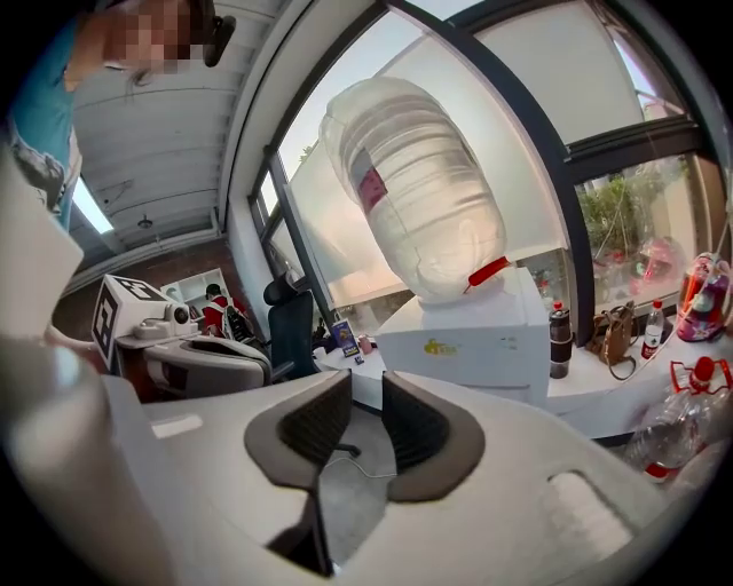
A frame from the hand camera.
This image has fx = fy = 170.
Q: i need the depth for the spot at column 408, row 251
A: Maybe 26.8 centimeters.
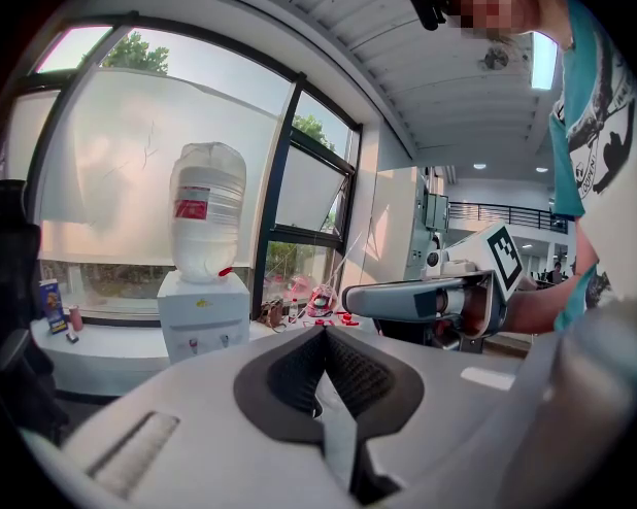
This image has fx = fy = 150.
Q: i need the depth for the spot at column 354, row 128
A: Maybe 155.7 centimeters.
